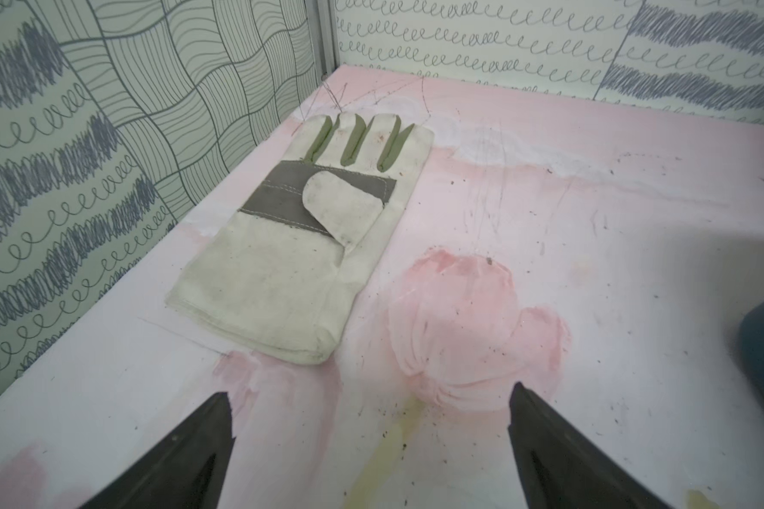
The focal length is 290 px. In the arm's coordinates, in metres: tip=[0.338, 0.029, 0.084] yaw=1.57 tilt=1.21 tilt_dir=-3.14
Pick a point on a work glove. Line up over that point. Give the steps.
Work glove: pixel (305, 239)
Spot straight below the gripper: (374, 450)
Gap right in the image: about -0.052 m
Gap up in the image: about 0.126 m
Image right, in the arm's axes = (cos(yaw), sin(yaw)) = (cos(1.57), sin(1.57)) = (0.001, 1.000)
Image up, in the arm's axes = (-sin(yaw), cos(yaw)) = (-1.000, 0.001)
Move = gap right * image right + gap up * image up = -0.052 * (0.001, 1.000) + 0.126 * (-1.000, 0.001) = (-0.126, -0.052) m
Target = tip + move = (0.338, 0.029) + (-0.126, -0.052) = (0.212, -0.023) m
Length of the move = sqrt((-0.126)^2 + (-0.052)^2) = 0.136 m
Lined up before moving (within 0.02 m)? 0.136 >= 0.02, so no
